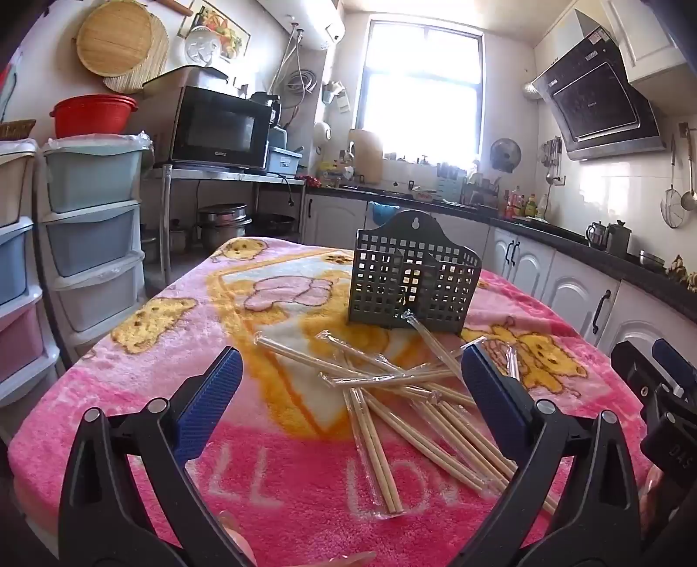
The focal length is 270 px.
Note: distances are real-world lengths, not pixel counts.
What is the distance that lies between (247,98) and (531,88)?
227.1 cm

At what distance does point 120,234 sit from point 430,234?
779 millimetres

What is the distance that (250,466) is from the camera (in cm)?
14.7

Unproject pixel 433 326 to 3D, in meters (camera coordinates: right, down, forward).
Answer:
(0.126, 0.070, 0.376)

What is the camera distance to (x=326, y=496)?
0.134 metres

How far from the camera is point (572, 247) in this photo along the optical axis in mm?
661

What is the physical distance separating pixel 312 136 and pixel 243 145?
1204 mm

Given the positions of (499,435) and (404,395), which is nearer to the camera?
(499,435)

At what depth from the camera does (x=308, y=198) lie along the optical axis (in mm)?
1773

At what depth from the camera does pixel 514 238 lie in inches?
47.04

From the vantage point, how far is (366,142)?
2.083 meters

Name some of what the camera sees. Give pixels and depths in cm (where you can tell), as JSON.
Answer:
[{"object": "dark green perforated holder", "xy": [414, 279], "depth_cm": 37.8}, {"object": "table", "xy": [65, 415]}, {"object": "microwave", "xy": [218, 127], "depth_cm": 74.0}]

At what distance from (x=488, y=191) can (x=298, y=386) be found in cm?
221.7

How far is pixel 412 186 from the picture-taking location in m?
2.104

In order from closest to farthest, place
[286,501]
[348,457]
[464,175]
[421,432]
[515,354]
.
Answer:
[286,501] < [348,457] < [421,432] < [515,354] < [464,175]

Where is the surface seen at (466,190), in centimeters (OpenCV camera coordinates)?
(97.6, -72.0, 197.5)

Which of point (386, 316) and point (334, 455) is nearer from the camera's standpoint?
point (334, 455)

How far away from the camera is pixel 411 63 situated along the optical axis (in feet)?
6.260
